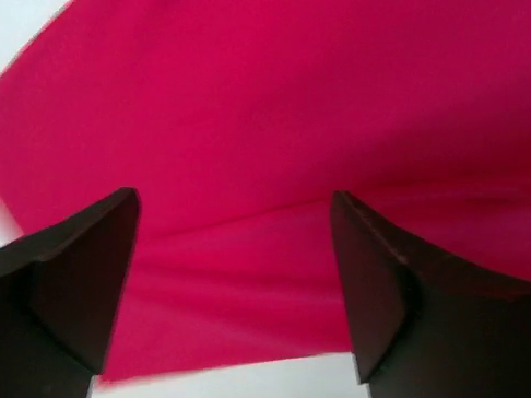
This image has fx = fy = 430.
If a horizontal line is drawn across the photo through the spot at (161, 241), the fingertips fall above it.
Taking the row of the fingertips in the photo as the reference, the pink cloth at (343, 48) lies above it.
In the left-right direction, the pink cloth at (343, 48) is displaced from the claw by 6cm right.
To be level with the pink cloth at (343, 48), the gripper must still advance 10cm.
